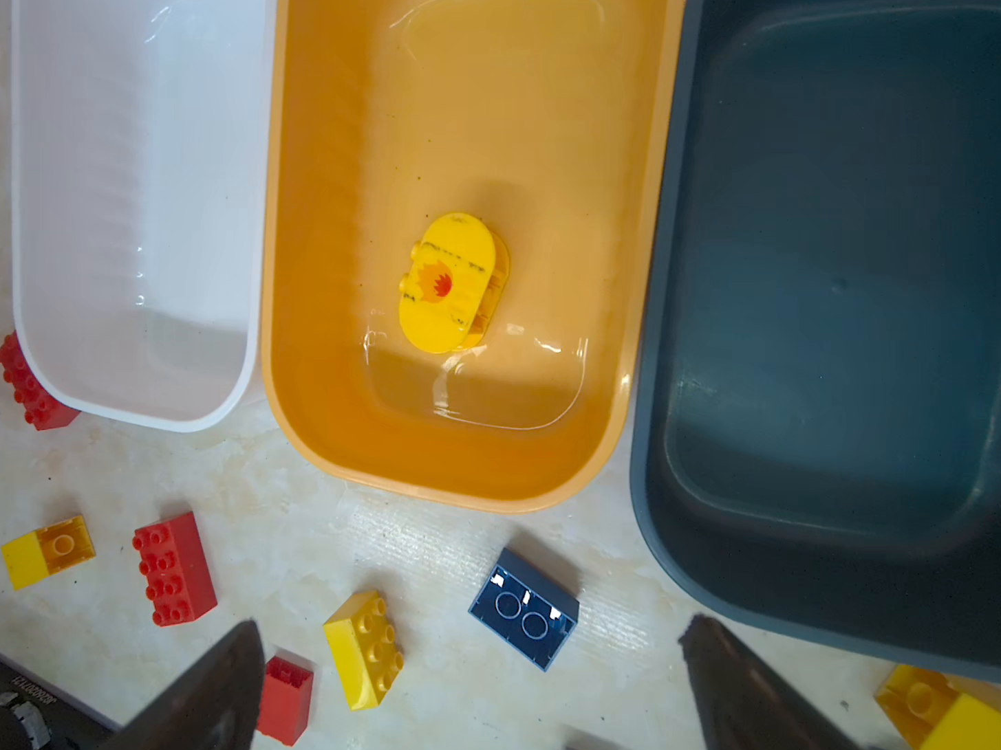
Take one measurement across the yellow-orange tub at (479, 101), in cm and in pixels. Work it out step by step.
Actual size ≈ 16.2 cm
Edge pixels: (267, 232), (649, 253)
Apparent size = √((649 − 267)² + (253 − 232)²) = 383 px
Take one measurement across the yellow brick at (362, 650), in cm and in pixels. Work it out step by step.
Actual size ≈ 3.5 cm
Edge pixels: (335, 659), (395, 640)
Apparent size = √((395 − 335)² + (659 − 640)²) = 63 px
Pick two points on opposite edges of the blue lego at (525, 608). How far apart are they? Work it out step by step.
Actual size ≈ 3.7 cm
Edge pixels: (503, 638), (548, 579)
Apparent size = √((548 − 503)² + (638 − 579)²) = 74 px
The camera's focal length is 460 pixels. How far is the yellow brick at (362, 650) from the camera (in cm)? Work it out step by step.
Depth = focal length × actual size / apparent size = 460 × 3.5 / 63 = 25.6 cm
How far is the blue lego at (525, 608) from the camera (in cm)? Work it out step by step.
Depth = focal length × actual size / apparent size = 460 × 3.7 / 74 = 23.0 cm
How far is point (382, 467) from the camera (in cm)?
21.5
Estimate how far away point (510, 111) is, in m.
0.236
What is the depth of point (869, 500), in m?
0.207
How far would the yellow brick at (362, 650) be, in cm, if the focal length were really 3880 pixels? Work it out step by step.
Depth = focal length × actual size / apparent size = 3880 × 3.5 / 63 = 215.6 cm
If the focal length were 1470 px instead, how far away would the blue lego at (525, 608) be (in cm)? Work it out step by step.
Depth = focal length × actual size / apparent size = 1470 × 3.7 / 74 = 73.5 cm
